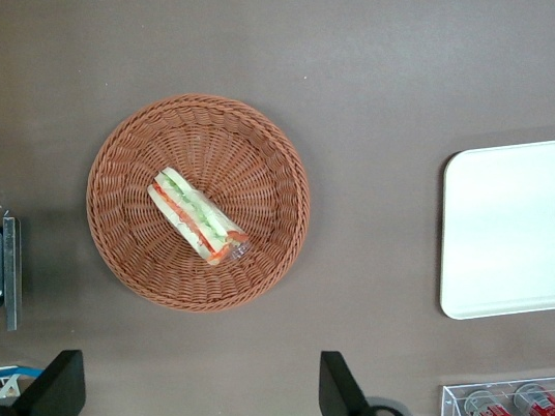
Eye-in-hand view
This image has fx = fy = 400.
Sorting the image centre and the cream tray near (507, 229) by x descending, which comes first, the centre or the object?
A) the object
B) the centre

A

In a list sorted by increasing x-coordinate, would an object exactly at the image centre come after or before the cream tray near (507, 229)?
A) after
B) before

B

